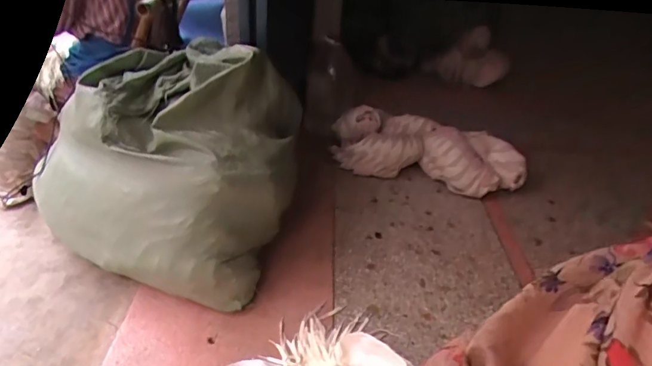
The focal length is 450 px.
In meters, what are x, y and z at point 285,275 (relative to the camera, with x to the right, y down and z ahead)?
(-0.110, 0.249, 1.217)

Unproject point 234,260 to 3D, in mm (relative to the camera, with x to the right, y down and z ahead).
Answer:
(-224, 190, 1100)

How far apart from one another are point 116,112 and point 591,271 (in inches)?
42.68

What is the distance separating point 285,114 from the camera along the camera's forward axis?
1.209 m

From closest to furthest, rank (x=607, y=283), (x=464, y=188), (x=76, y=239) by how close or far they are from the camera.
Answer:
1. (x=607, y=283)
2. (x=76, y=239)
3. (x=464, y=188)

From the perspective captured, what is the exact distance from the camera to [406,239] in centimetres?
148.5

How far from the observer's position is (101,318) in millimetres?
1120

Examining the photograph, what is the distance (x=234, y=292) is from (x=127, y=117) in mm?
512

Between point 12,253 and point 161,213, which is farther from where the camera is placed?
point 12,253

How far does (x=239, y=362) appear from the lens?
1016 millimetres

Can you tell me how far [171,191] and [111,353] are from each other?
38.8 cm

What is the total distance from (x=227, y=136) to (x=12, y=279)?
0.741 meters

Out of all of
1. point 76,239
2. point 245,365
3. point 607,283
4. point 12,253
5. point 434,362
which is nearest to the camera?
point 607,283

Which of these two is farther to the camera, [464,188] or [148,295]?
[464,188]

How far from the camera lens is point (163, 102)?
1.180 metres

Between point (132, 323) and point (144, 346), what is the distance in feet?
0.287

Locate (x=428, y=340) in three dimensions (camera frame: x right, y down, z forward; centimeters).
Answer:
(25.8, 39.4, 112.8)

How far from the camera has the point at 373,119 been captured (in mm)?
1861

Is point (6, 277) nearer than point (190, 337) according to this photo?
No

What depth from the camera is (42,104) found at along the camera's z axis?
1468mm

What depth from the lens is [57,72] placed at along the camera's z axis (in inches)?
59.04

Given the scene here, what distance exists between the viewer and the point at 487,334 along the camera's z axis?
0.262 meters

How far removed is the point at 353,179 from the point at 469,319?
26.99 inches
